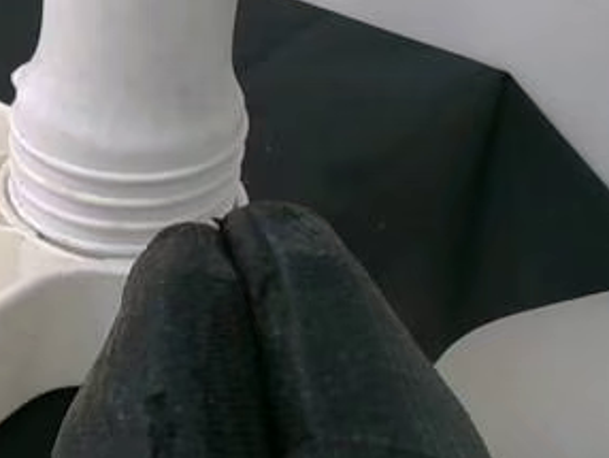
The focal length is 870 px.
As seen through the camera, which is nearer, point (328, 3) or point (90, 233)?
point (90, 233)

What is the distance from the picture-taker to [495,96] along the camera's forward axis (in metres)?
0.375

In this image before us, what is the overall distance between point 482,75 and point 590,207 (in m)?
0.070

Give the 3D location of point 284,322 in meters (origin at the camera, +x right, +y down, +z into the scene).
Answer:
(-0.002, 0.008, 0.072)

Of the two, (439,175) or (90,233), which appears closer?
(90,233)

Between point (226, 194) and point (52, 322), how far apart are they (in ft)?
0.151

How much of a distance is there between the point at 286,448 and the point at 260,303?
1.5 cm

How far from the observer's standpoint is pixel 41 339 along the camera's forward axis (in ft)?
0.590

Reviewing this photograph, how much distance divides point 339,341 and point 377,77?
30.3 cm

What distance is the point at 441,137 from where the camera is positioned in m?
0.348

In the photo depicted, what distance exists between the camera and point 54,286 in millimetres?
174

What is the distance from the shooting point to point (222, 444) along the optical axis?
63 millimetres

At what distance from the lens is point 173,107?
0.167 metres

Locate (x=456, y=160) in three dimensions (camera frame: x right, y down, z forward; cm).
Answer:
(5.8, -2.7, 34.7)

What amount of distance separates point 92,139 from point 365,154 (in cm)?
16.5

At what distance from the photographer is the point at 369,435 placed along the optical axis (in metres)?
0.063

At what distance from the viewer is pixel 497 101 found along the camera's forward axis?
375mm

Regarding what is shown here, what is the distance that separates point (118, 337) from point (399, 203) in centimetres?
24.7

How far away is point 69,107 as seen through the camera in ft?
0.545

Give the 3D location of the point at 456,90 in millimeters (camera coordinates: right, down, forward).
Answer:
(62, -58, 368)
